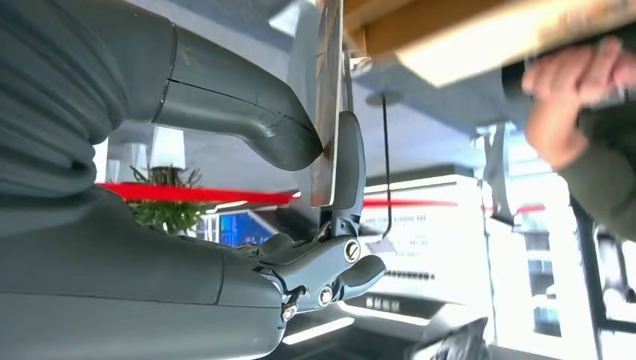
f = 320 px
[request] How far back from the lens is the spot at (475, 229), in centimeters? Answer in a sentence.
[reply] The camera is separated from the spot at (475, 229) by 416.6 cm.
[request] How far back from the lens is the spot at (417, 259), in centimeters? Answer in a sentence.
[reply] The camera is separated from the spot at (417, 259) by 441.6 cm.
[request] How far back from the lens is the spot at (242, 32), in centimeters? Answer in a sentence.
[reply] The camera is separated from the spot at (242, 32) by 160.2 cm.
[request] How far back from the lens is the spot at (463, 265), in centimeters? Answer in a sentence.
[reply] The camera is separated from the spot at (463, 265) by 415.8 cm.
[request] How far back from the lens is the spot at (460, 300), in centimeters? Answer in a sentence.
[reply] The camera is separated from the spot at (460, 300) by 412.6 cm.
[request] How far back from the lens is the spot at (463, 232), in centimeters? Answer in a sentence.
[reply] The camera is separated from the spot at (463, 232) by 420.5 cm.
